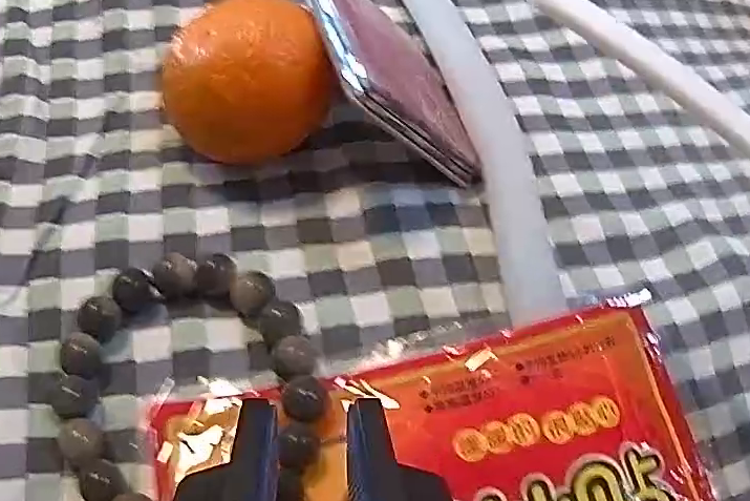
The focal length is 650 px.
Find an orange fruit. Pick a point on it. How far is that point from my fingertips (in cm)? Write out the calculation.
Where the fingertips would meet: pixel (303, 424), depth ≈ 13.1 cm
Orange fruit: pixel (245, 74), depth ≈ 17.7 cm
Ahead = object depth - fingertip depth = 17.7 - 13.1 = 4.6 cm
Right of the fingertips ≈ -1.6 cm
Down from the fingertips ≈ -8.6 cm
Distance = √(ahead² + right² + down²) = √(4.6² + (-1.6)² + (-8.6)²) = 9.9 cm
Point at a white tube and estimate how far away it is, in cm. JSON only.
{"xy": [531, 277], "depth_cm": 17.7}
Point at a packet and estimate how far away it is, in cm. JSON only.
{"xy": [554, 434], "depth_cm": 14.7}
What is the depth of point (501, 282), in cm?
18.6
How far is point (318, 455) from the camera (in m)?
0.149
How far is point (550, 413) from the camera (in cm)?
15.0
